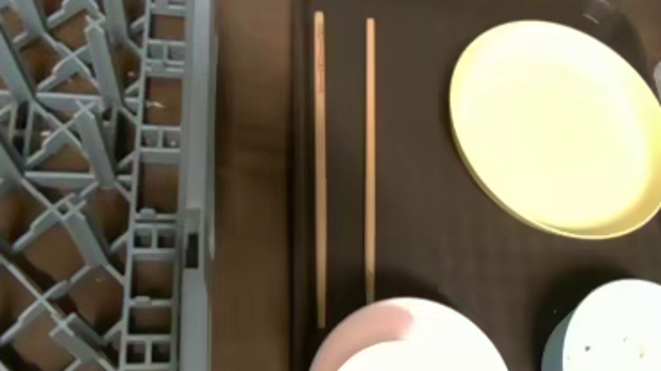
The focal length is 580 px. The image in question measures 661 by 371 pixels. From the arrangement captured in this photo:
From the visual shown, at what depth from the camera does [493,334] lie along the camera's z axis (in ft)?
1.24

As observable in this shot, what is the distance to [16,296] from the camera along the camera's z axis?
327mm

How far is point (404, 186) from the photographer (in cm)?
40.7

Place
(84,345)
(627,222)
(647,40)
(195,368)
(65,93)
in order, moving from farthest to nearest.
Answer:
(647,40) > (627,222) > (65,93) > (84,345) > (195,368)

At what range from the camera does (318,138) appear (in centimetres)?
40.7

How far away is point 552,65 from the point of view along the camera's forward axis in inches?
18.75

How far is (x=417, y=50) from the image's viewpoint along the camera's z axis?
0.46 metres

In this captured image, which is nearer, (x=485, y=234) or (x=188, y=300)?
(x=188, y=300)

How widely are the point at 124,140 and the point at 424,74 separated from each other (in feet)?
0.74

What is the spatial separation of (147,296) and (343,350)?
4.56 inches

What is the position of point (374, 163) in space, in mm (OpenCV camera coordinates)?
(30, -15, 409)

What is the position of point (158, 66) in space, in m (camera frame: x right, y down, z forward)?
(-0.116, -0.079, 0.393)

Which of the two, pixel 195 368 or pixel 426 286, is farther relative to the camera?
pixel 426 286

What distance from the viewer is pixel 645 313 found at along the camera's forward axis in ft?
1.30

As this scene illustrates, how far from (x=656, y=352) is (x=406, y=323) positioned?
0.19 meters

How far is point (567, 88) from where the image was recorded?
0.47 metres

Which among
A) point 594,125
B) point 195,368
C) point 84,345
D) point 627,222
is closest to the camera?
point 195,368

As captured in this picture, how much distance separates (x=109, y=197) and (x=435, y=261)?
0.697 ft

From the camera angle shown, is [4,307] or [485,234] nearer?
[4,307]

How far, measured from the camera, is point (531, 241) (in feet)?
1.34

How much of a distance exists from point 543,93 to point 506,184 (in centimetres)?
9.3

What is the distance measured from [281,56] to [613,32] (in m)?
0.29

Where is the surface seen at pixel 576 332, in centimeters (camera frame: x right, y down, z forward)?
(16.4, 9.9, 38.4)
